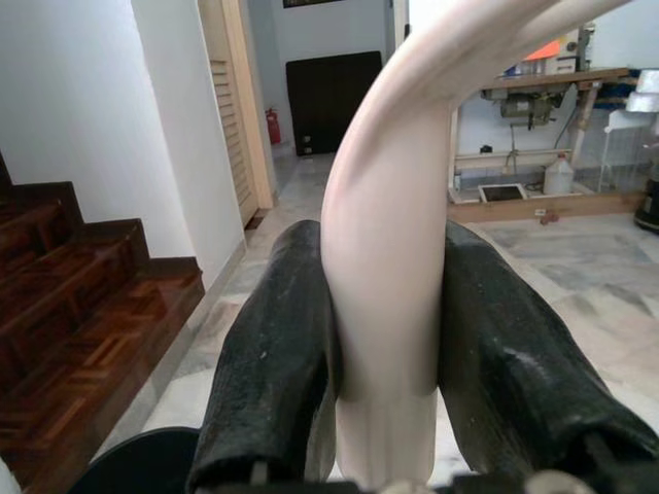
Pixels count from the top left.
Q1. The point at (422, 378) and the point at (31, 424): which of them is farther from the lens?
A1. point at (31, 424)

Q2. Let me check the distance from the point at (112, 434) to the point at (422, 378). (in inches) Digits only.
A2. 44.0

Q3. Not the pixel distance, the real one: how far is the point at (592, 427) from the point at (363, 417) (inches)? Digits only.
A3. 1.6

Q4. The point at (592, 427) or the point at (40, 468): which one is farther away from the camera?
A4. point at (40, 468)

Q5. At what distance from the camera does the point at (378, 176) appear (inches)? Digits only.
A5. 2.4

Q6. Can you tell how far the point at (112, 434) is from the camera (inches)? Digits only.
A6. 38.0

